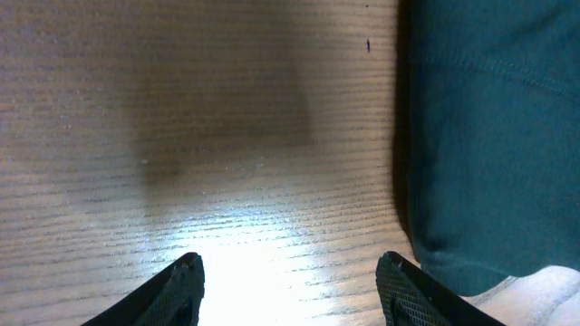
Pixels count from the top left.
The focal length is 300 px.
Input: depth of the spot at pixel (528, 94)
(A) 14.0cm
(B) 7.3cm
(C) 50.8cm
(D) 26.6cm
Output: A
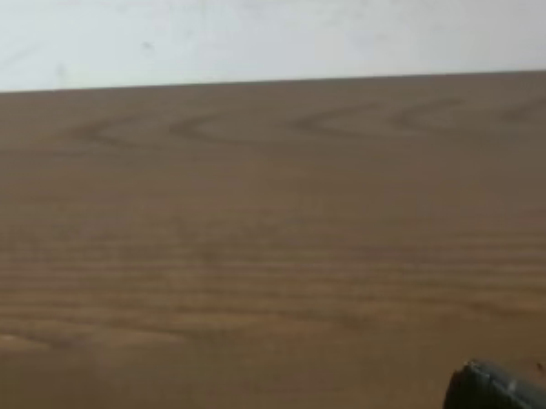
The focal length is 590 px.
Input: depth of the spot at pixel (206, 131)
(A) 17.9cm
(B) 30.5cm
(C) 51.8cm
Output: C
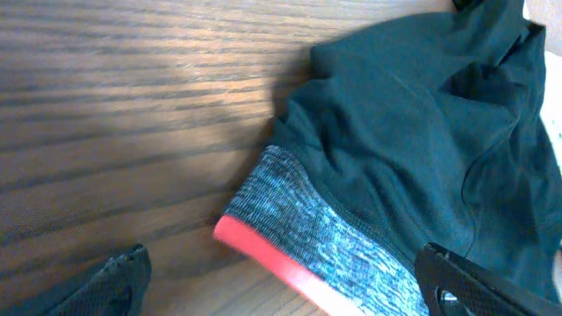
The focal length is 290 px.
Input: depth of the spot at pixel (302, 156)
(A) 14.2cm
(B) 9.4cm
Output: A
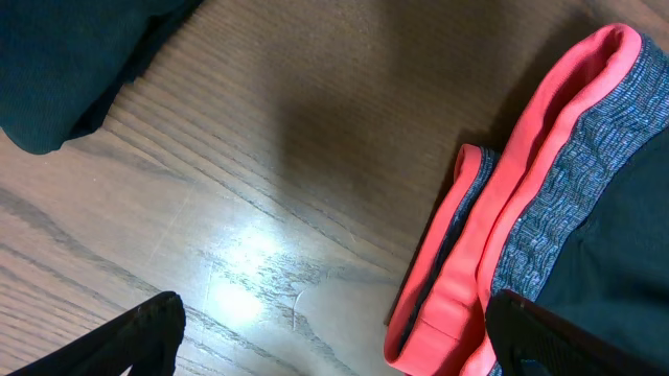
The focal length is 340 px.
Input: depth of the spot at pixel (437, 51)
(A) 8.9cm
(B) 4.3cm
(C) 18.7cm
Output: C
